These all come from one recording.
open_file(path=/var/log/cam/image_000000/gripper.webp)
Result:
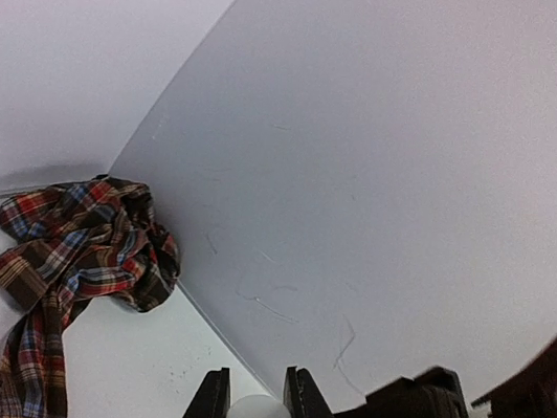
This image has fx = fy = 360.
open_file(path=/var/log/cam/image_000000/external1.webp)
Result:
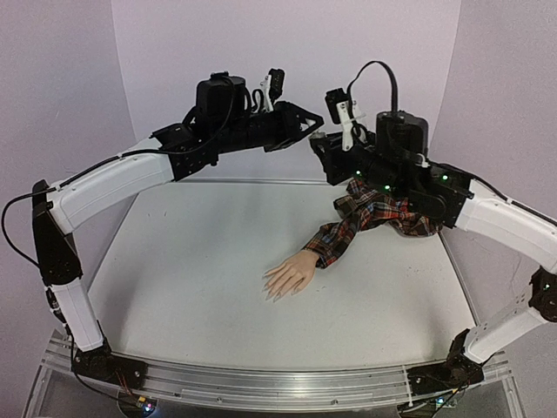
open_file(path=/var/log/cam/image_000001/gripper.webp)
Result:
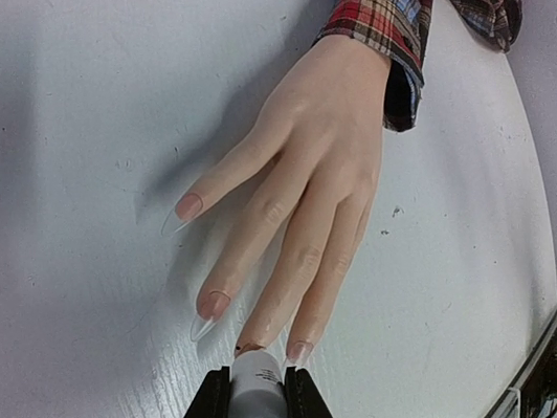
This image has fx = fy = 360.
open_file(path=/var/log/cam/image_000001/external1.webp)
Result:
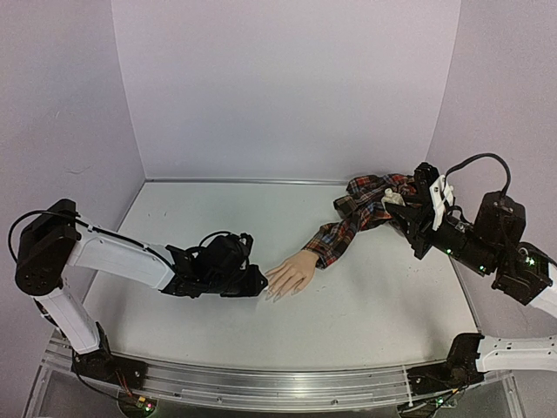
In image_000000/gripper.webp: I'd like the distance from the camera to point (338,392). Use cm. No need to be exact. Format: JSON {"value_cm": 65}
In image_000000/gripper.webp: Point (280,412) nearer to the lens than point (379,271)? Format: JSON {"value": true}
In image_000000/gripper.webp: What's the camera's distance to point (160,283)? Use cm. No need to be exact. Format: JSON {"value_cm": 63}
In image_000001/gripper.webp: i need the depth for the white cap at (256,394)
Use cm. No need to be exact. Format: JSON {"value_cm": 8}
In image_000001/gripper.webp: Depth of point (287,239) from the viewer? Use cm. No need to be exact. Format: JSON {"value_cm": 14}
